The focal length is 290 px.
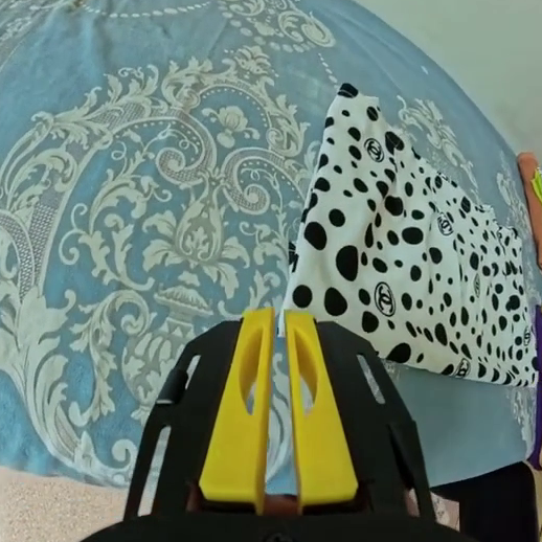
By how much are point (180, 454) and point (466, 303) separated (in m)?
0.49

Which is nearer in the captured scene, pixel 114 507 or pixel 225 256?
pixel 225 256

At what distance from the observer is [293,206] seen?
1.067 ft

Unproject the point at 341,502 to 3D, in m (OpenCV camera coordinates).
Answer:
(0.016, 0.053, 0.052)

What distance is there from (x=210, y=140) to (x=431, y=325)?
352 mm

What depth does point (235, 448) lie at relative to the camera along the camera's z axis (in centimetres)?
6.4

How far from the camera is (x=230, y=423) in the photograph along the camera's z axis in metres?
0.07

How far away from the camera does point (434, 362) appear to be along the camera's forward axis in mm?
333

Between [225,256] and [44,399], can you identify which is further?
[225,256]

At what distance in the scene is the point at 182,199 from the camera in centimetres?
27.0

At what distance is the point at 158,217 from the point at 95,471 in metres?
0.22

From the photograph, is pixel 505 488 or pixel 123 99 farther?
pixel 505 488

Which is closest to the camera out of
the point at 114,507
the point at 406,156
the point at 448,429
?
the point at 448,429

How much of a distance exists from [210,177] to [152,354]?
0.18m

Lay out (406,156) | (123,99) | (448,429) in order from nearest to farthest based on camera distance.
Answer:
1. (123,99)
2. (448,429)
3. (406,156)

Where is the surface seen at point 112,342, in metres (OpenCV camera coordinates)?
(-0.125, 0.052, 0.206)

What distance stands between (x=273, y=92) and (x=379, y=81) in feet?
0.96

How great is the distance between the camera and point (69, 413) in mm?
172

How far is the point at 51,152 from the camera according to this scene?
22.6 centimetres

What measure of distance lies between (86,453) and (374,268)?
33.8cm

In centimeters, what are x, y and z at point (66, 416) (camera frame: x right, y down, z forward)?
(-15.6, 10.2, 17.0)

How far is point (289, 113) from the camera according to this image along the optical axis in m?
0.37

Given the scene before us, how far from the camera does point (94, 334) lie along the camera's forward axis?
0.20m
